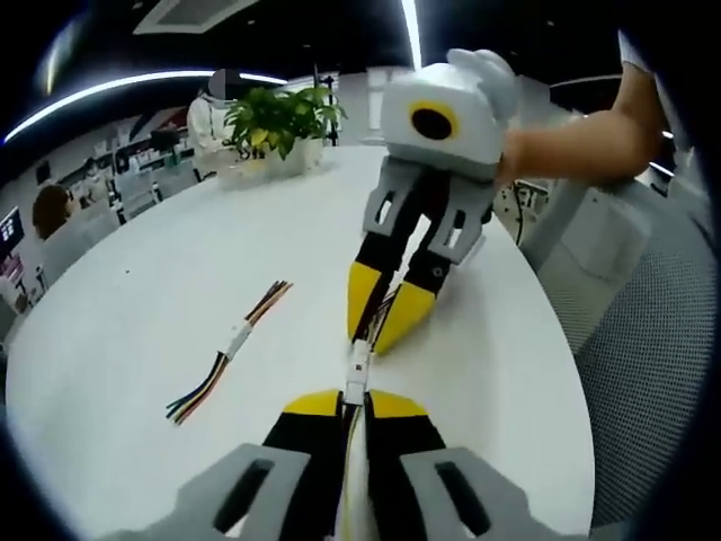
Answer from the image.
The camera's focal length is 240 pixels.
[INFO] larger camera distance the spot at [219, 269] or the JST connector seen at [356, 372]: the spot at [219, 269]
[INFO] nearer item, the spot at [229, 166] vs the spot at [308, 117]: the spot at [308, 117]
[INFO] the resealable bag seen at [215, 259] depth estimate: resealable bag not visible
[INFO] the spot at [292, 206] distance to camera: 42 cm
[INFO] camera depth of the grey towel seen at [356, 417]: no grey towel in view
